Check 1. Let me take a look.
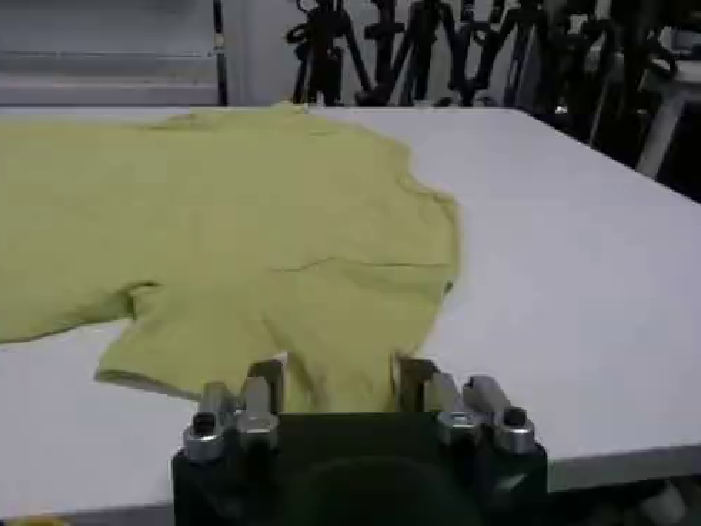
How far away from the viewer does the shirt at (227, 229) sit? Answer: 353 millimeters
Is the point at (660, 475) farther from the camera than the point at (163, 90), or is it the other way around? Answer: The point at (163, 90)
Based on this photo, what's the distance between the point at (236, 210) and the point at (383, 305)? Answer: 163 millimeters
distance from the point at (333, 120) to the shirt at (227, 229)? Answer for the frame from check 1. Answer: 319 millimeters
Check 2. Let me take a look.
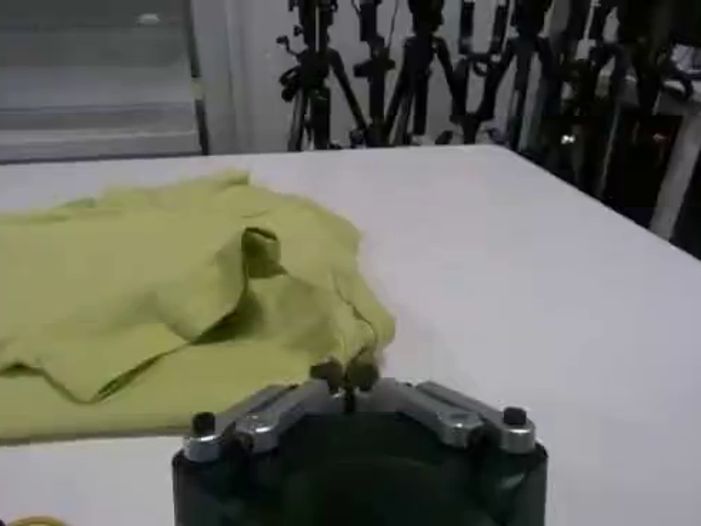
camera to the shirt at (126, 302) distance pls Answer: 287 millimeters
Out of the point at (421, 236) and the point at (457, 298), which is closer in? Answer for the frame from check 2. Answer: The point at (457, 298)
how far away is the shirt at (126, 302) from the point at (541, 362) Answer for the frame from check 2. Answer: 246 millimeters
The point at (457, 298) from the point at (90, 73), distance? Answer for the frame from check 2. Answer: 1361 millimeters
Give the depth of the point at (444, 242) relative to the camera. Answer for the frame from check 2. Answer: 394 millimeters
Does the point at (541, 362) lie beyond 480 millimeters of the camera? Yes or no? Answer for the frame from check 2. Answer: No
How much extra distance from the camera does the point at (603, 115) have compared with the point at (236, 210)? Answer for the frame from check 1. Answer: 927 millimeters
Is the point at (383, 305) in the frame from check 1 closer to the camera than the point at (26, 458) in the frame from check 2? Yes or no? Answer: No
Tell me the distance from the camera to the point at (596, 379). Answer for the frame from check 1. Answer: 242 millimeters
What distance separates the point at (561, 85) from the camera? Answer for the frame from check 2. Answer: 1101 millimeters
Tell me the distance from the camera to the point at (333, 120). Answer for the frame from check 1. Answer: 620 millimeters
